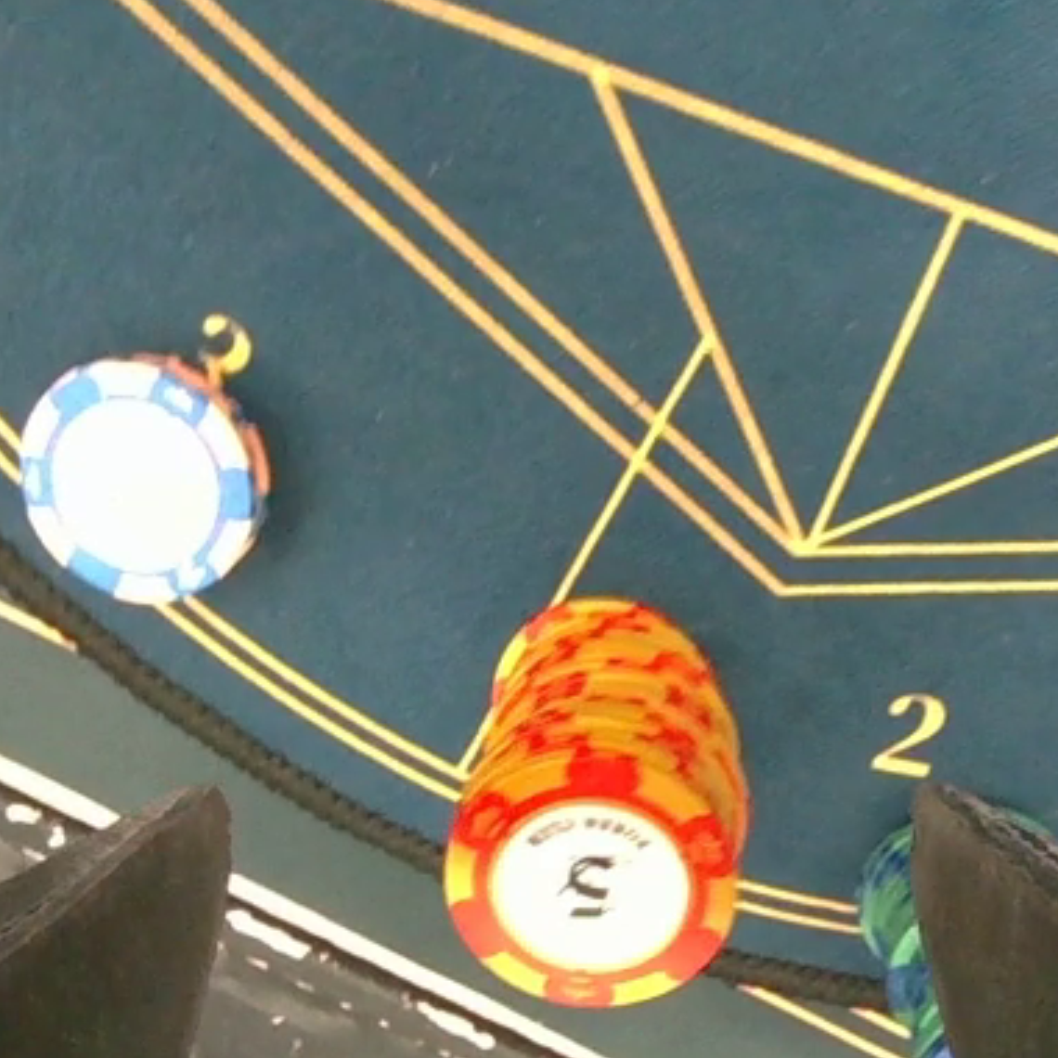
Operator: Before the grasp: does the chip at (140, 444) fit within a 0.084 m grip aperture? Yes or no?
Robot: Yes
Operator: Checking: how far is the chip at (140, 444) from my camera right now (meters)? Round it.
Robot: 0.20
